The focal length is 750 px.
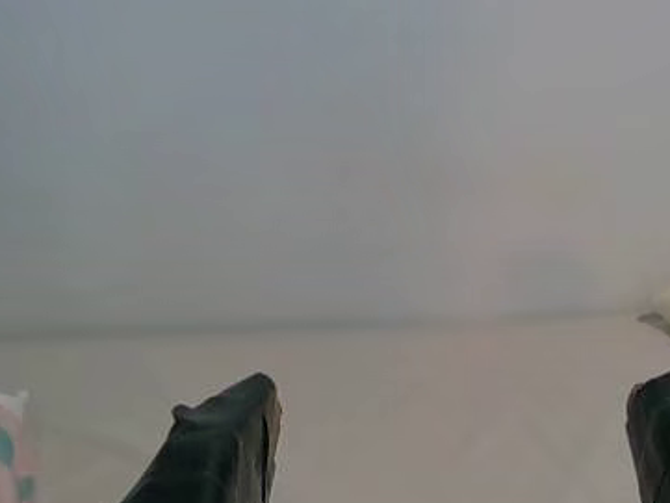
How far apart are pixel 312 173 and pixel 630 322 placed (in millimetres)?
556

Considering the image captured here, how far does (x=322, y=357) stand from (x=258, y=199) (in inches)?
8.56

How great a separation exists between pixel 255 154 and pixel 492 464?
47.1 centimetres

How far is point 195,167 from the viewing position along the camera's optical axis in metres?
0.946

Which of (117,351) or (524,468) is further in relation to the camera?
(117,351)

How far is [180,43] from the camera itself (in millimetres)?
902

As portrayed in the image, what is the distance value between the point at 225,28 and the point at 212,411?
0.869 metres

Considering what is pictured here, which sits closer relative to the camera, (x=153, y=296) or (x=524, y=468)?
(x=524, y=468)

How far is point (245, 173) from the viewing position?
3.152 ft

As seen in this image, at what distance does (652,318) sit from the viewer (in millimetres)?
1162

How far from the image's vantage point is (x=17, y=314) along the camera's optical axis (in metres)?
0.952

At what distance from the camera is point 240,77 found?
36.43 inches

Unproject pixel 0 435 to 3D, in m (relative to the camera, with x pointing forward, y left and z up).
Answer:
(0.635, 0.280, -0.155)

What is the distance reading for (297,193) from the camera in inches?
38.80

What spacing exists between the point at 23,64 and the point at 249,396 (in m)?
0.878

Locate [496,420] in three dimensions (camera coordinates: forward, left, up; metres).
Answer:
(0.862, -0.189, -0.198)

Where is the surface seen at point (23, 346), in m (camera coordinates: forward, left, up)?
(0.947, 0.385, -0.118)

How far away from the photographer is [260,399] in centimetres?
9.7

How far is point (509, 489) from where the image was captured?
754mm

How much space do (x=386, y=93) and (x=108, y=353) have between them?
1.559ft

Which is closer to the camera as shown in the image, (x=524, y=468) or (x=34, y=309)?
(x=524, y=468)
